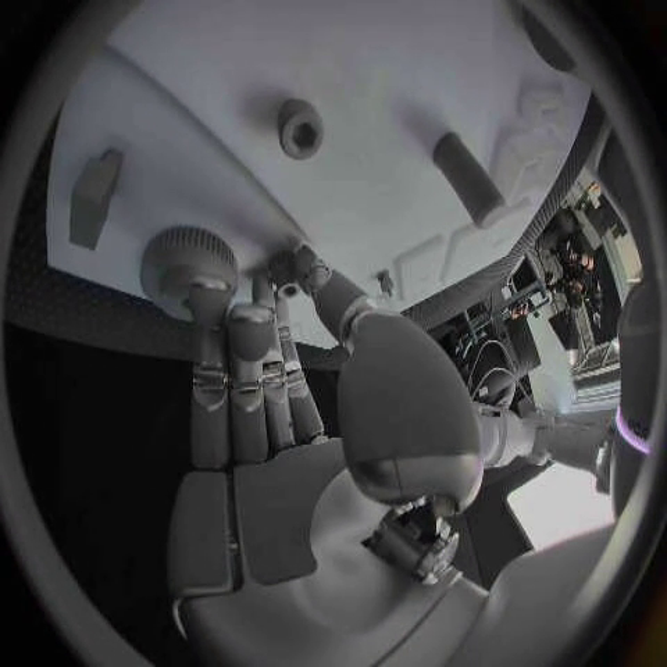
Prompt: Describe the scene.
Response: A grey robotic hand with jointed fingers reaches up to a pale board holding parts such as a round ridged piece, a cylinder and a piece with a hexagonal hole. A cluttered area with cables and equipment is visible at the right. The round view is dark around its edges.

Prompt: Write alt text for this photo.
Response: A robotic hand reaches toward a pale board with several grey parts on it, seen through a fisheye lens.

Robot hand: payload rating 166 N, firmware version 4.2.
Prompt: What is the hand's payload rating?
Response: The hand's payload rating is 166 N.

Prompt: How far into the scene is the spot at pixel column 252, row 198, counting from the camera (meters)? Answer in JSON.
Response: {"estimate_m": 0.079}

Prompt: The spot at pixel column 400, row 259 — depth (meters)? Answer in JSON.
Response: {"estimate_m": 0.163}

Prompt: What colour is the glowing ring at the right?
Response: The glowing ring is purple.

